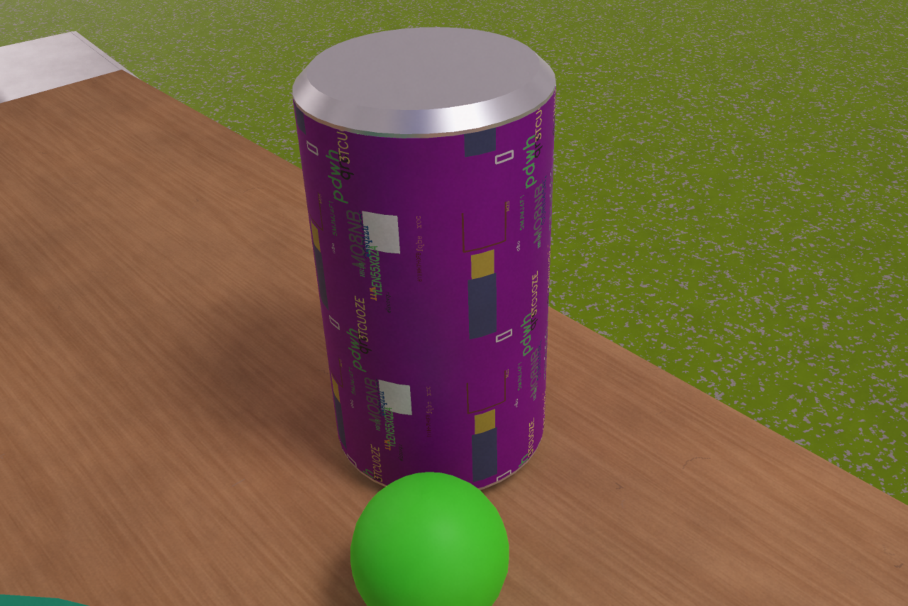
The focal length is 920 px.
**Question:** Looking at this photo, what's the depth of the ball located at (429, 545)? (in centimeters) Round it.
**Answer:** around 21 centimeters

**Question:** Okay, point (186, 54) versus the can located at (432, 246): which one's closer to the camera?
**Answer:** the can located at (432, 246)

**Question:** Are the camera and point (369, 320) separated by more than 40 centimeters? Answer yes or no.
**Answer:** no

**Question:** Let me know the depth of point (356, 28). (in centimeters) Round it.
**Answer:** around 326 centimeters

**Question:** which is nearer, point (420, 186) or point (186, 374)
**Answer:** point (420, 186)

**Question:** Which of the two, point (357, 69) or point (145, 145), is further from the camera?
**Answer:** point (145, 145)

